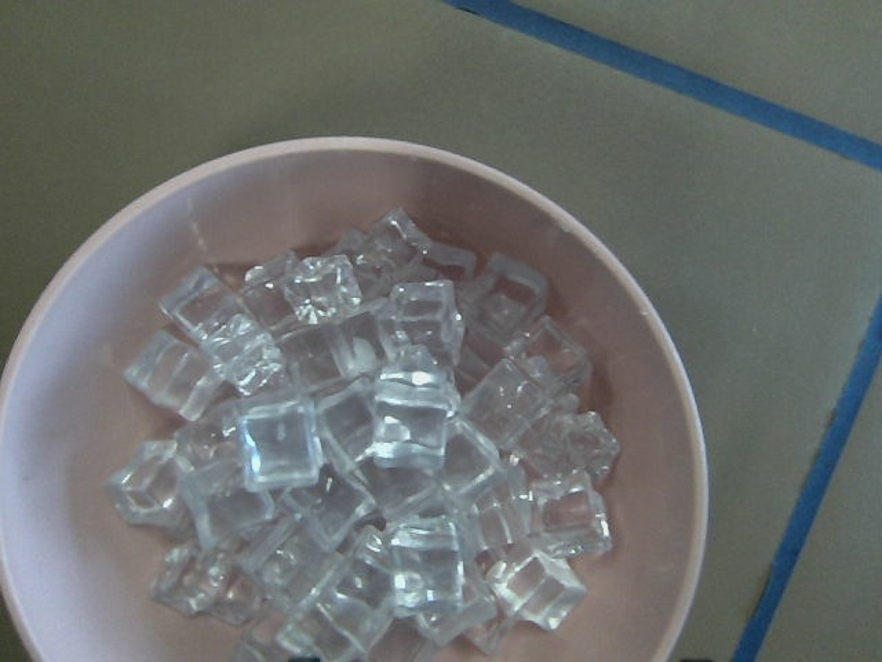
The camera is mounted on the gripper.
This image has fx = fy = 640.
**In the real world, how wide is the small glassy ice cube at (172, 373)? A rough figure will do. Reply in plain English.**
Edge to edge, the small glassy ice cube at (172, 373) spans 3 cm.

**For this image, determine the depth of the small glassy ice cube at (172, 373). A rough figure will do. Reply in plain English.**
From the lens, the small glassy ice cube at (172, 373) is about 22 cm away.

